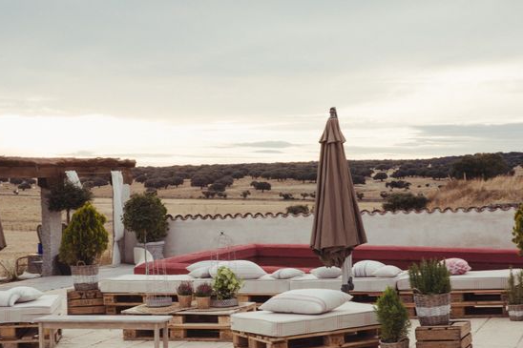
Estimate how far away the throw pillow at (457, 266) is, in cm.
1131.2
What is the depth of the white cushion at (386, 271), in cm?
1127.3
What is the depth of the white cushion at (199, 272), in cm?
1156.2
